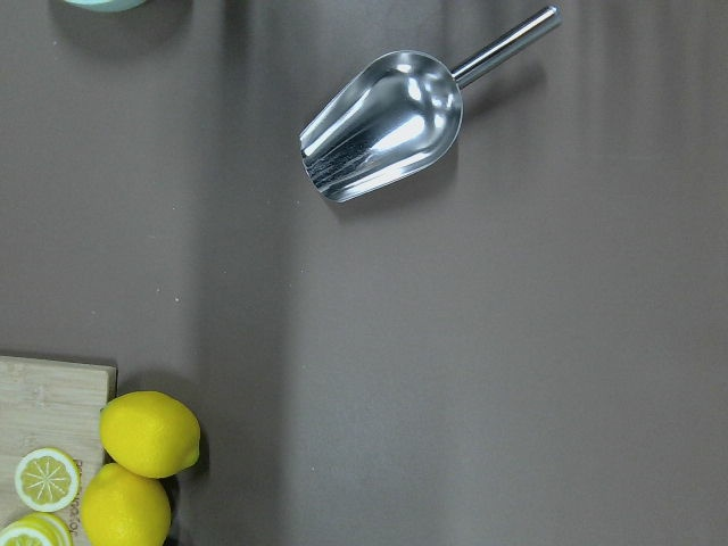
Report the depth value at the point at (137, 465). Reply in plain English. The point at (137, 465) sits about 17.0 inches away.
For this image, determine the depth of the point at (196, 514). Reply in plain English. 19.2 inches from the camera.
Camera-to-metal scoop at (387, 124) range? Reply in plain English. 17.8 inches from the camera.
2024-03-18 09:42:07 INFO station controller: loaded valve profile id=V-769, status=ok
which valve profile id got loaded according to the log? the log says valve profile V-769 was loaded.
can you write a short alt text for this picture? a shiny metal scoop lies on a plain tabletop, with whole and sliced lemons by a wooden board in the corner.
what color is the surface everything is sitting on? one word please gray
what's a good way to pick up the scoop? grip it by its handle
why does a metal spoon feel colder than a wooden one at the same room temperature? metal conducts heat away from your hand faster than wood does.
